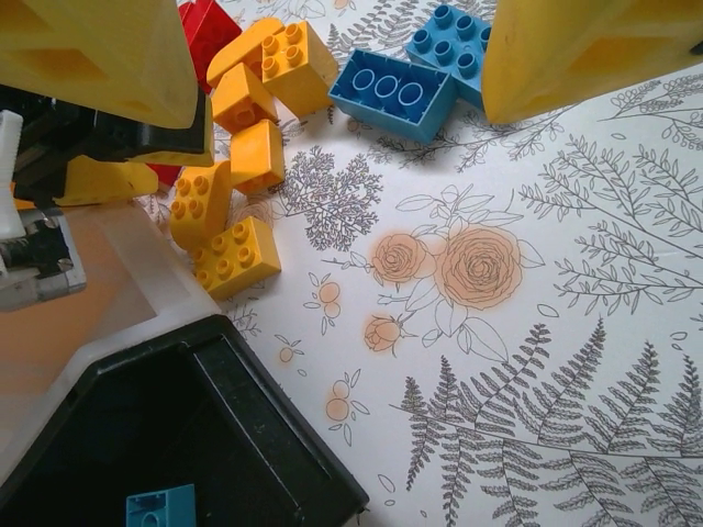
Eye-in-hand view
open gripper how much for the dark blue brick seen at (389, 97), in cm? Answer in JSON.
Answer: {"result_cm": 3.6}
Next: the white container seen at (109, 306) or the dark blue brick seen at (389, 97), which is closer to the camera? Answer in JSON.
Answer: {"result": "dark blue brick"}
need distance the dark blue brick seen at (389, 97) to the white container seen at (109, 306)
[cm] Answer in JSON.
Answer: {"result_cm": 24.9}
